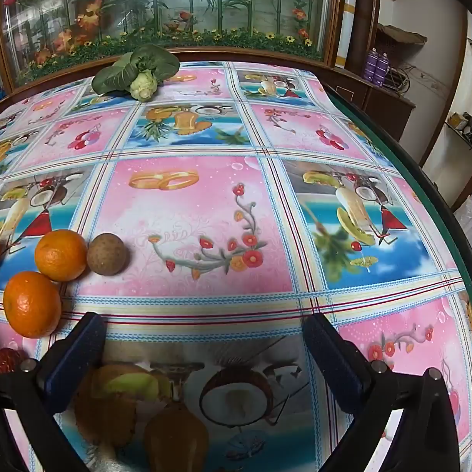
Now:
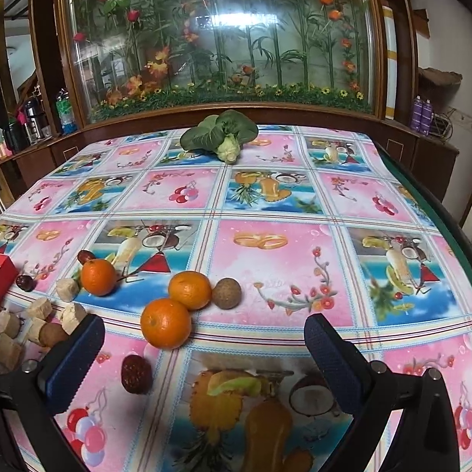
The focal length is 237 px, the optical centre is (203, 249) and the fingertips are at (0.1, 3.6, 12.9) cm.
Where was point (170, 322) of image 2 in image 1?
[29, 302]
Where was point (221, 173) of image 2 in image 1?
[132, 112]
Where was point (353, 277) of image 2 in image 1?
[291, 222]
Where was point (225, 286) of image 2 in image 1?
[99, 246]
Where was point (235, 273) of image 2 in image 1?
[126, 226]
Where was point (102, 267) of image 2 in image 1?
out of view
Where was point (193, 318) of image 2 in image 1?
[71, 292]
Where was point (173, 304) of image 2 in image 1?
[29, 279]
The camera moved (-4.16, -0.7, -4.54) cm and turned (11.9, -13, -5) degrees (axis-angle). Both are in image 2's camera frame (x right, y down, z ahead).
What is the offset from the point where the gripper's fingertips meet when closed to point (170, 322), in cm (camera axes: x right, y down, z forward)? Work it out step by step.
Same point in image 1: (29, 302)
Lens distortion: too large to triangulate
Depth by eye ~ 13.6 cm
Right of the camera ~ -2.0 cm
Down from the camera ~ 4.4 cm
Offset = (right, down, depth) - fingertips = (-2.0, 4.4, 13.6) - (0.1, 3.6, 12.9) = (-2.1, 0.8, 0.7) cm
Between the fingers? maybe
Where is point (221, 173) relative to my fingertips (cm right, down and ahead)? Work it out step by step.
Same point in image 1: (132, 112)
Lens distortion: too large to triangulate
Depth by eye ~ 34.3 cm
Right of the camera ~ 2.7 cm
Down from the camera ~ -11.3 cm
Offset = (right, down, depth) - fingertips = (2.7, -11.3, 34.3) - (0.1, 3.6, 12.9) = (2.6, -14.9, 21.4) cm
Between the fingers? no
